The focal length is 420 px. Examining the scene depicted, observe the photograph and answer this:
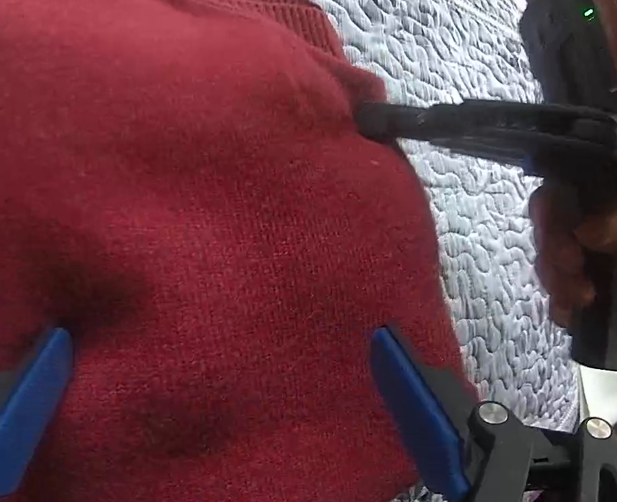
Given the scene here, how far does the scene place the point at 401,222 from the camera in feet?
0.64

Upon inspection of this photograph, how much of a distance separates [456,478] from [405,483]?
0.388 ft

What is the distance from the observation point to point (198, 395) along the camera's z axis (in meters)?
0.12

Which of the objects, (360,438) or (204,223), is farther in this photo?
(360,438)

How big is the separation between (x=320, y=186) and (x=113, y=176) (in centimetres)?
8.2

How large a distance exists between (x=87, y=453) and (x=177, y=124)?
109 mm

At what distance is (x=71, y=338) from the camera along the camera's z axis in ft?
0.34

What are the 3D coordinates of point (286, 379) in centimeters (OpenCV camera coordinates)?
(-0.6, 4.5, 14.1)

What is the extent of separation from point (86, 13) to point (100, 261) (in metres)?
0.09

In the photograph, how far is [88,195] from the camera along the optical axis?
10.7 centimetres

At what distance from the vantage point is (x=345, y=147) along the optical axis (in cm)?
18.6

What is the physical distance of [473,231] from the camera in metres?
0.33

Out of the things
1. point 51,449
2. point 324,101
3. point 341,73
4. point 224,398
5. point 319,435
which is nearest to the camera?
point 51,449

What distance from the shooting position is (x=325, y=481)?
14.1cm

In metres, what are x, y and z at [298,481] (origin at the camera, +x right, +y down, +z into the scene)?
(0.000, 0.083, 0.135)

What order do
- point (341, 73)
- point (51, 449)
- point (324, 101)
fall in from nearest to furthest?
1. point (51, 449)
2. point (324, 101)
3. point (341, 73)

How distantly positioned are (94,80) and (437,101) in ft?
0.96

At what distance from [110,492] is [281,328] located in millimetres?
79

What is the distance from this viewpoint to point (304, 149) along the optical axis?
0.545 ft

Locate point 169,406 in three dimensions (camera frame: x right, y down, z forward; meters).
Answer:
(-0.039, 0.047, 0.112)

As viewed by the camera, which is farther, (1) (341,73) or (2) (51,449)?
(1) (341,73)

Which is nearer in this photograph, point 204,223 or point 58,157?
point 58,157

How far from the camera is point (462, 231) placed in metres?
0.31
